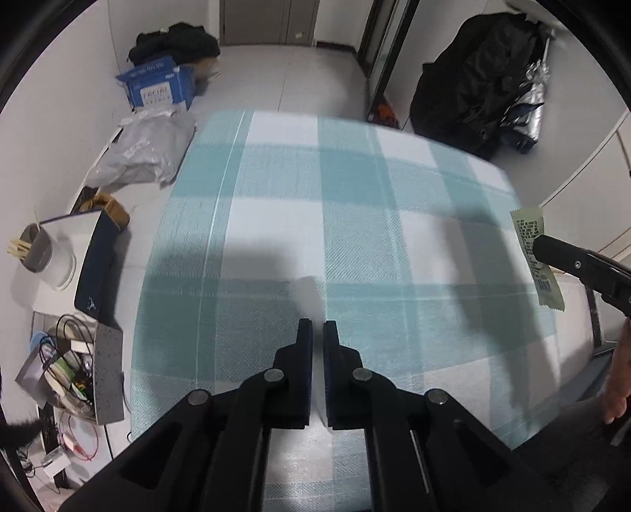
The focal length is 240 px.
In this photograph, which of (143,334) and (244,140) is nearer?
(143,334)

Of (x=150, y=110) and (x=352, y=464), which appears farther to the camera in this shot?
(x=150, y=110)

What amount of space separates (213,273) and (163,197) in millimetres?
680

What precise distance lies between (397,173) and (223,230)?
0.577 ft

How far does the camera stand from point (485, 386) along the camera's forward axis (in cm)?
15.2

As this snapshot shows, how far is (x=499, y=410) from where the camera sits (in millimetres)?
143

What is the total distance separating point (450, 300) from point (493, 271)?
0.246 ft

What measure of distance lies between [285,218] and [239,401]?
5.59 inches

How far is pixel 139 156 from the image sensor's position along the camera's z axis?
545 mm

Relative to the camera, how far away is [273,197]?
189 mm

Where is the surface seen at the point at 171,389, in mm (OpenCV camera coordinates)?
(-92, 77, 122)

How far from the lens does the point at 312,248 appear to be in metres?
0.177

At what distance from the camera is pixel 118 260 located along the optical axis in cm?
54.2

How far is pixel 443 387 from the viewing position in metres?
0.150

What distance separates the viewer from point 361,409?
0.222 feet

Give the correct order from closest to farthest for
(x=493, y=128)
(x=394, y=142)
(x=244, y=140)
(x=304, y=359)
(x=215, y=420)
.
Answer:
(x=215, y=420) → (x=304, y=359) → (x=244, y=140) → (x=394, y=142) → (x=493, y=128)

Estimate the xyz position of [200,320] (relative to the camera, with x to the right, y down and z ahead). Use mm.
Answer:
(-75, 33, 144)

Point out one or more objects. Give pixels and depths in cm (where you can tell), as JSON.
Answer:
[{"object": "cloth", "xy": [316, 197], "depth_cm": 19.6}, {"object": "shoe box", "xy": [97, 268]}, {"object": "blue carton", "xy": [158, 85]}]
